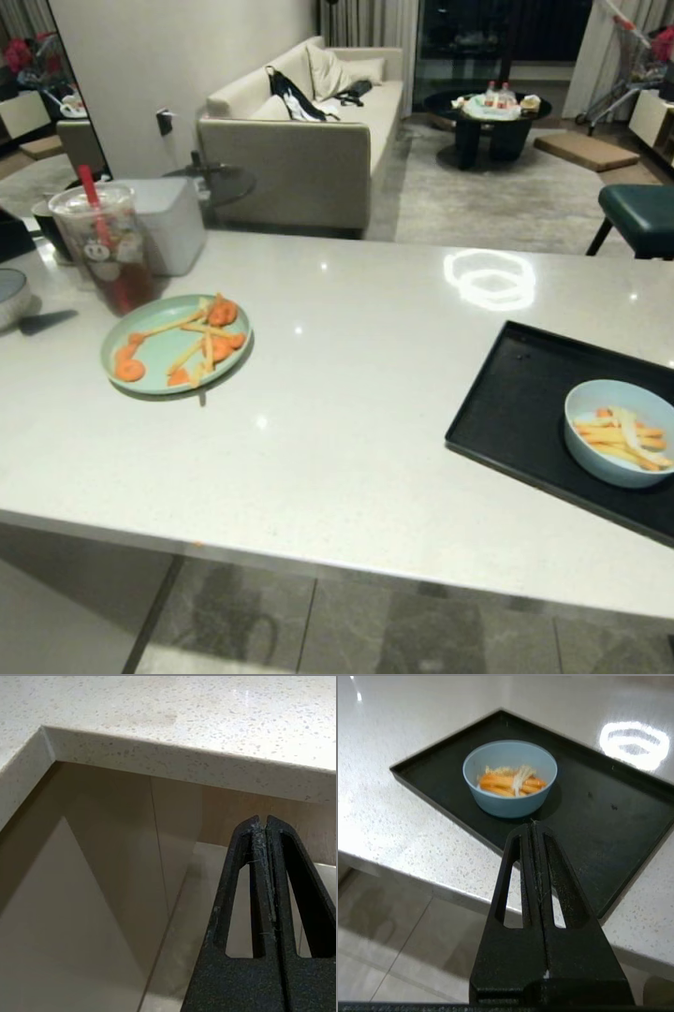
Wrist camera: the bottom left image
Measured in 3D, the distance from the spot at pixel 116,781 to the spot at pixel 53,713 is 214 millimetres.
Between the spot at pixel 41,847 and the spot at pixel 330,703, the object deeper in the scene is the spot at pixel 41,847.
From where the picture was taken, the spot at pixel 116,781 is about 581 millimetres away.
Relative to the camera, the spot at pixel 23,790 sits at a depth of 351 millimetres.
